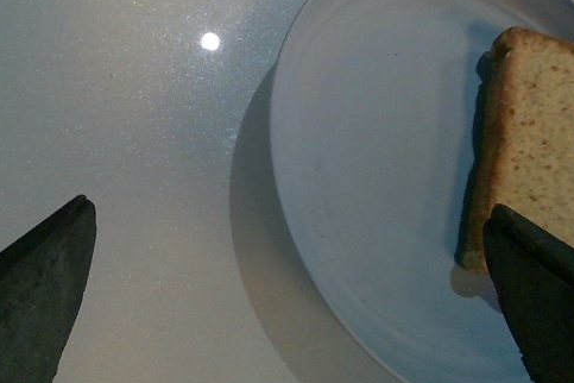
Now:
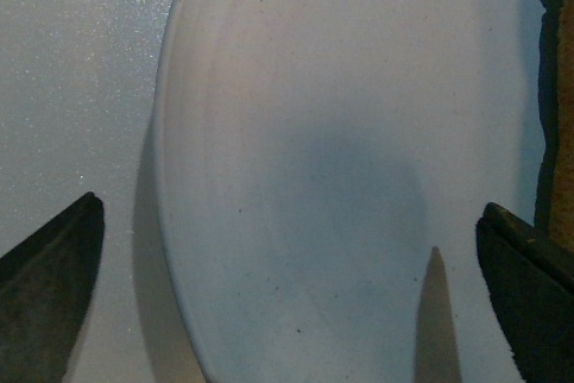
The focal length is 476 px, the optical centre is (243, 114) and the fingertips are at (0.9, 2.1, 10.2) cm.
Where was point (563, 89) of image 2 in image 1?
[485, 127]
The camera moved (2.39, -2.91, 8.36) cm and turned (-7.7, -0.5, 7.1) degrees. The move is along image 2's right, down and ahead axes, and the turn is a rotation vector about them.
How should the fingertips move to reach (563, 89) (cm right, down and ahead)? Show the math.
In image 1: (485, 127)
Lens distortion: small
With the camera's turn undone = (485, 127) rotated by (7.7, 0.5, -7.1) degrees = (488, 32)
Disparity in x = 488 - 563 = -75 px
Pixels from centre = 488 - 243 = 245 px
Depth = (focal length × move right - pixels from centre × move ahead) / disparity = (476 × 2.39 - 245 × 8.36) / (-75) = (1137.64 - 2048.2) / (-75) = -910.56 / (-75) = 12.1 cm
Right of the camera ≈ 8.3 cm
Down from the camera ≈ -0.6 cm
Offset = (right, down, depth) - fingertips = (8.3, -0.6, 12.1) - (0.9, 2.1, 10.2) = (7.4, -2.7, 1.9) cm
Is that point where the fingertips would close? no
